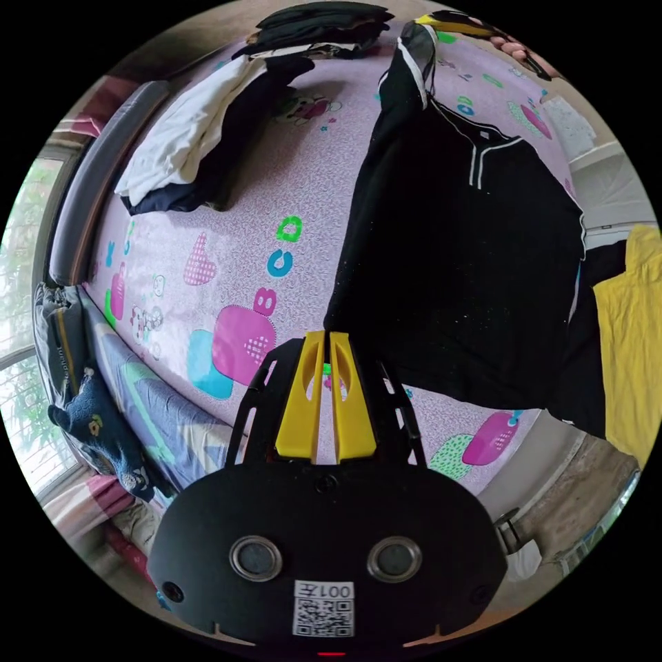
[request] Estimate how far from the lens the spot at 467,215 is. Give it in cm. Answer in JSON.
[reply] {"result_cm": 24.9}
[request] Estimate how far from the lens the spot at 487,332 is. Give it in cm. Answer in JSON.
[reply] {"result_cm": 28.3}
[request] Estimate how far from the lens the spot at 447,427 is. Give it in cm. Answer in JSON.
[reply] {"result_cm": 32.1}
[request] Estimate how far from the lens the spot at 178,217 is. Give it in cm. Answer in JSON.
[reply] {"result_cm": 30.5}
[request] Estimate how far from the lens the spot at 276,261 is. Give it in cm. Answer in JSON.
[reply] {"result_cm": 30.6}
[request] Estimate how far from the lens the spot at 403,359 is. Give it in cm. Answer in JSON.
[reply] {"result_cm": 30.8}
